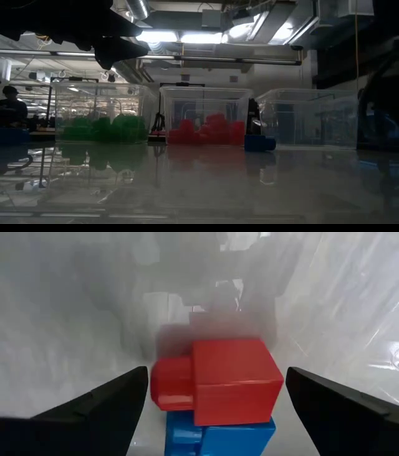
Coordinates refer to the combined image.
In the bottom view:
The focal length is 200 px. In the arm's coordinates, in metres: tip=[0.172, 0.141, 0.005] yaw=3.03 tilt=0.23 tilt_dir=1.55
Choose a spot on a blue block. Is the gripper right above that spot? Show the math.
Blue block: pixel (221, 434)
Where the gripper would land: (217, 379)
Error right in the image ≈ 0.003 m
Error up in the image ≈ -0.028 m
Image right, in the arm's axes = (cos(yaw), sin(yaw)) = (cos(3.03), sin(3.03)) = (-0.994, 0.111)
Image up, in the arm's axes = (-sin(yaw), cos(yaw)) = (-0.111, -0.994)
Move = error right × image right + error up × image up = 0.003 × (-0.994, 0.111) + (-0.028) × (-0.111, -0.994) = (0.000, 0.028) m
Target = tip + move = (0.172, 0.141) + (0.000, 0.028) = (0.172, 0.169) m
Length of the move = √(0.000² + 0.028²) = 0.028 m
Lined up (within 0.02 m)? 0.028 ≥ 0.02, so no
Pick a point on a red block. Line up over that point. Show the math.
Red block: pixel (234, 381)
Where the gripper would land: (217, 379)
Error right in the image ≈ 0.006 m
Error up in the image ≈ 0.012 m
Image right, in the arm's axes = (cos(yaw), sin(yaw)) = (cos(3.03), sin(3.03)) = (-0.994, 0.111)
Image up, in the arm's axes = (-sin(yaw), cos(yaw)) = (-0.111, -0.994)
Move = error right × image right + error up × image up = 0.006 × (-0.994, 0.111) + 0.012 × (-0.111, -0.994) = (-0.007, -0.011) m
Target = tip + move = (0.172, 0.141) + (-0.007, -0.011) = (0.165, 0.130) m
Length of the move = √((-0.007)² + (-0.011)²) = 0.013 m
Already lined up (within 0.02 m)? 0.013 < 0.02, so yes
